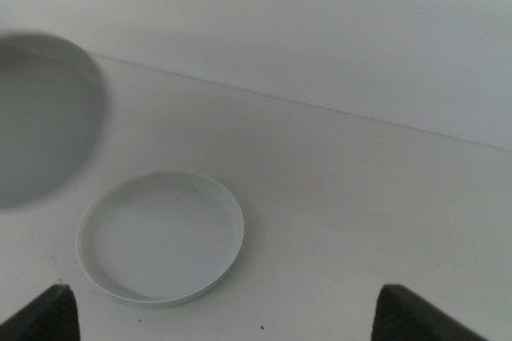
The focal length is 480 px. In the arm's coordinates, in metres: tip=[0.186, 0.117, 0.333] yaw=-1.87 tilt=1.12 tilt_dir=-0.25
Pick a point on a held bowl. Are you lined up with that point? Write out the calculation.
Held bowl: pixel (1, 119)
Where the gripper would land, going straight down: below the image
Offset right in the image ≈ -0.198 m
Offset up in the image ≈ 0.283 m
Image right, in the arm's axes = (cos(yaw), sin(yaw)) = (cos(-1.87), sin(-1.87)) = (-0.295, -0.956)
Image up, in the arm's axes = (-sin(yaw), cos(yaw)) = (0.956, -0.295)
Move = offset right × image right + offset up × image up = -0.198 × (-0.295, -0.956) + 0.283 × (0.956, -0.295) = (0.329, 0.106) m
New position = tip + move = (0.186, 0.117) + (0.329, 0.106) = (0.515, 0.223) m
Distance to move = √(0.329² + 0.106²) = 0.346 m
Lined up (within 0.02 m)? 0.346 ≥ 0.02, so no
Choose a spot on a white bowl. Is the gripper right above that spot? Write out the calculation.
White bowl: pixel (162, 236)
Where the gripper would land, going straight down: below the image
Offset right in the image ≈ -0.081 m
Offset up in the image ≈ 0.285 m
Image right, in the arm's axes = (cos(yaw), sin(yaw)) = (cos(-1.87), sin(-1.87)) = (-0.295, -0.956)
Image up, in the arm's axes = (-sin(yaw), cos(yaw)) = (0.956, -0.295)
Move = offset right × image right + offset up × image up = -0.081 × (-0.295, -0.956) + 0.285 × (0.956, -0.295) = (0.296, -0.007) m
New position = tip + move = (0.186, 0.117) + (0.296, -0.007) = (0.482, 0.110) m
Distance to move = √(0.296² + (-0.007)²) = 0.296 m
Lined up (within 0.02 m)? 0.296 ≥ 0.02, so no
